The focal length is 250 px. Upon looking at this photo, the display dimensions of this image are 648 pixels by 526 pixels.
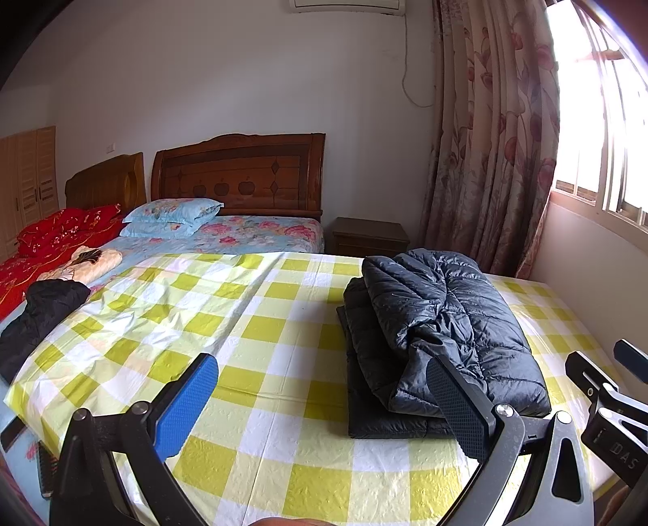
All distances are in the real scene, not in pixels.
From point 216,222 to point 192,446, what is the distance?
1.458 m

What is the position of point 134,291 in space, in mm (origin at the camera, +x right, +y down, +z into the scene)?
(-405, 32, 425)

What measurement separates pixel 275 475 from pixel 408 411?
0.137 metres

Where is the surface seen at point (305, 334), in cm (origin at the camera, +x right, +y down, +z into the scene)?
(-2.5, 8.4, 35.8)

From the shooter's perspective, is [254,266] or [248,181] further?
[248,181]

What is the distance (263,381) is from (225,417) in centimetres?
6.7

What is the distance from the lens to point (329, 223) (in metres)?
1.641

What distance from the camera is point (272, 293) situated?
1.474 feet

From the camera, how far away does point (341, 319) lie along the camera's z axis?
37.7cm

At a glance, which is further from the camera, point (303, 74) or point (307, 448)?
point (303, 74)

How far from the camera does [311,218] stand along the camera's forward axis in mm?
1563

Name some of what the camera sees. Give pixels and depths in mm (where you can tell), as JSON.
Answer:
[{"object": "dark navy puffer jacket", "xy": [438, 332], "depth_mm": 215}, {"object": "black garment", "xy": [37, 320]}, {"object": "yellow-and-white checked sheet", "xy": [243, 324], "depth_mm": 370}, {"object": "nightstand", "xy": [369, 237], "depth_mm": 1344}, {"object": "red quilt", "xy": [49, 243]}, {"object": "cream cloth", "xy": [89, 263]}]

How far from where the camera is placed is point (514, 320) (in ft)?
0.826

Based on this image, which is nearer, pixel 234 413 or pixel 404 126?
pixel 234 413

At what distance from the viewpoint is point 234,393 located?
25.6 cm

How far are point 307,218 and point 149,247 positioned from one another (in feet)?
3.181

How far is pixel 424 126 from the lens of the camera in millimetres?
1270

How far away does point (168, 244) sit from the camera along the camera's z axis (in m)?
1.131
